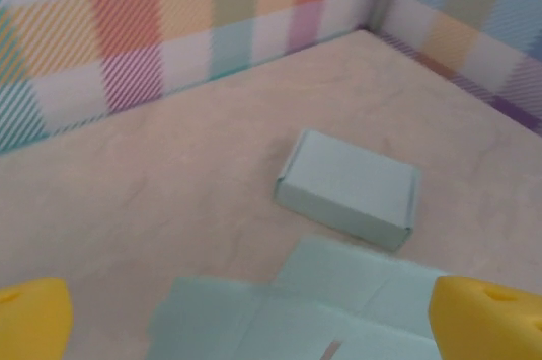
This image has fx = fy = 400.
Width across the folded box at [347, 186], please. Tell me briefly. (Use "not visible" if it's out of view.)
Side to side, the width of the folded box at [347, 186] is about 15.3 cm.
